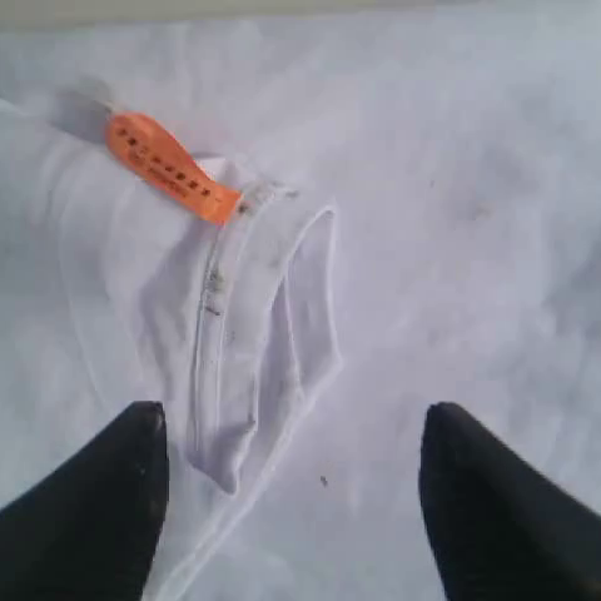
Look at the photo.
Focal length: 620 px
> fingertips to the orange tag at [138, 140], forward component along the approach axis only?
5in.
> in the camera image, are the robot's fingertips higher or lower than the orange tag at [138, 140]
Lower.
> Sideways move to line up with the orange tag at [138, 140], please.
Left by 2in.
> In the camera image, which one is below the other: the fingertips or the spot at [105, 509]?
The spot at [105, 509].
